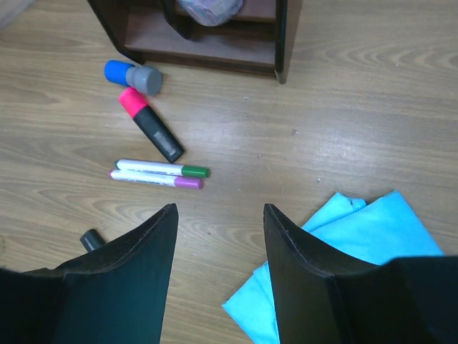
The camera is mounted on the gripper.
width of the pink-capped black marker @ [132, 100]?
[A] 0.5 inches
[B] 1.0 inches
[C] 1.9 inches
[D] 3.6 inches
[B]
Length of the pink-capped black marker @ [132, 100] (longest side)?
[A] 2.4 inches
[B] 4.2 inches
[B]
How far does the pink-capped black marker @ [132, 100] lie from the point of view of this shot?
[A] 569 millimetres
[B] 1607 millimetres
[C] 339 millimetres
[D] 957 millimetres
[C]
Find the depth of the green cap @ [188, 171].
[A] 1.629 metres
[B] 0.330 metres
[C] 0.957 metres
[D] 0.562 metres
[B]
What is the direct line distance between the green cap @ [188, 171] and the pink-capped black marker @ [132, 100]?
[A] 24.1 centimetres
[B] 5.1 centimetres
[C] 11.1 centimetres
[C]
